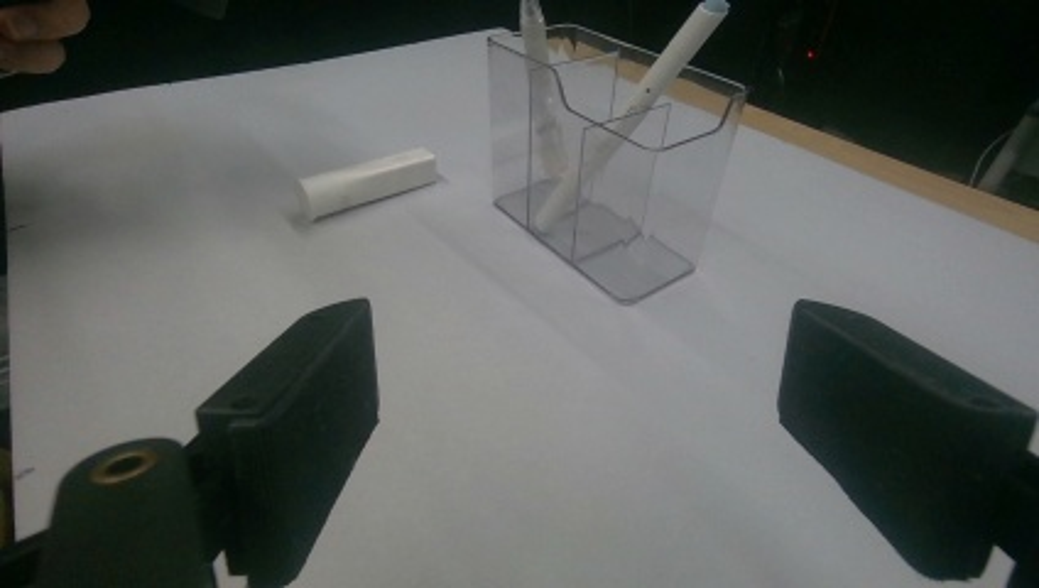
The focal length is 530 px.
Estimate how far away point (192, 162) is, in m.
0.375
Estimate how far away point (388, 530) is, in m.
0.182
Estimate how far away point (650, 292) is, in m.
0.281
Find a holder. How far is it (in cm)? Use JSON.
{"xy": [626, 229], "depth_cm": 24.6}
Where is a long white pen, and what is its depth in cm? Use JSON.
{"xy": [650, 82], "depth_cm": 25.9}
